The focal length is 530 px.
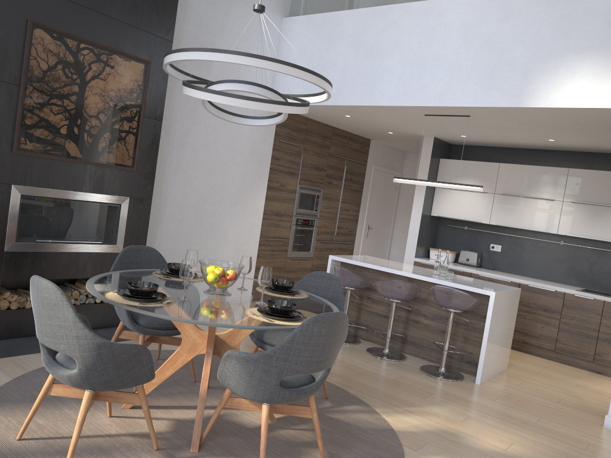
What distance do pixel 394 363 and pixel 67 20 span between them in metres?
4.07

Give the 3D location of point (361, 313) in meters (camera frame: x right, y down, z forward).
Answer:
(0.61, 0.93, 5.79)

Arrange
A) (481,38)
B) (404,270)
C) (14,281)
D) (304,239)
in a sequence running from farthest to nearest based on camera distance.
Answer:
(304,239), (404,270), (481,38), (14,281)

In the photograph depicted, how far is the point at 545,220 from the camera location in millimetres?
6437

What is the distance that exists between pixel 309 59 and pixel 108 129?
2.62 meters

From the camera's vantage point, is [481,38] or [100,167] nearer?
[100,167]

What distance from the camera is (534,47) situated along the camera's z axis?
15.1 feet

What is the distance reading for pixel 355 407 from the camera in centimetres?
377

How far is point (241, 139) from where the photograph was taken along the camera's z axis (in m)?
6.18

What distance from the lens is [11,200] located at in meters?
3.99

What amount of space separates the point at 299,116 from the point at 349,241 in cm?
231

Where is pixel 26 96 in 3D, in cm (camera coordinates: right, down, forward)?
(-208, -99, 395)

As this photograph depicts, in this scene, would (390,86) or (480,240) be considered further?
(480,240)

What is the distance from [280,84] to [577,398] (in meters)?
4.57

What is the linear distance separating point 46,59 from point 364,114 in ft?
11.2

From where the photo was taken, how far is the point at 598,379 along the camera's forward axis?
5.56 meters

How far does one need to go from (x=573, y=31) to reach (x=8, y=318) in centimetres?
512

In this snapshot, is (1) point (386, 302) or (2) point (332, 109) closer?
(1) point (386, 302)

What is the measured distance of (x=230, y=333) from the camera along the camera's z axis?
10.6 ft

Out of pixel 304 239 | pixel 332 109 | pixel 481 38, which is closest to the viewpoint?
pixel 481 38

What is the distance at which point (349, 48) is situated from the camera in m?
5.80

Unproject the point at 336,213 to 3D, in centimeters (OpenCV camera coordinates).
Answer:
(46, -24, 793)

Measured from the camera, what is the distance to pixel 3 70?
381cm
